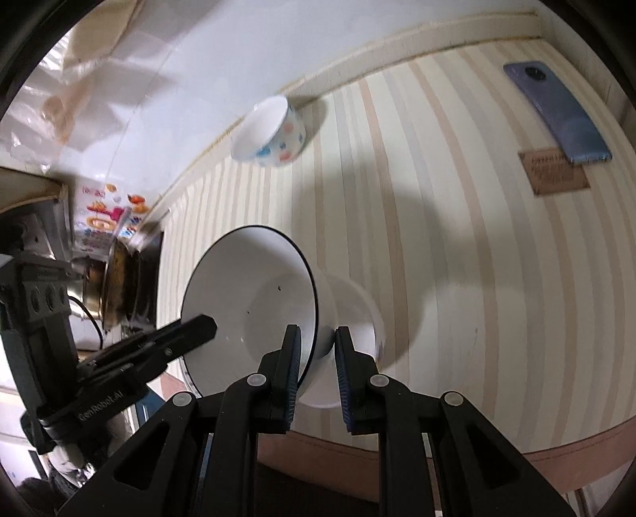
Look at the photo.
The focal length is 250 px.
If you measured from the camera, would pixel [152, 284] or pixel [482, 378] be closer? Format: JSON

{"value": "pixel [482, 378]"}

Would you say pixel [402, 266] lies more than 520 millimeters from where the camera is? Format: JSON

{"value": false}

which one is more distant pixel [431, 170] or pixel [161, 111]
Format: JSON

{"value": "pixel [161, 111]"}

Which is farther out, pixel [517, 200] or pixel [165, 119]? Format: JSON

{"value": "pixel [165, 119]"}

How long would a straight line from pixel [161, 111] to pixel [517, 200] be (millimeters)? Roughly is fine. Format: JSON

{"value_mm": 524}

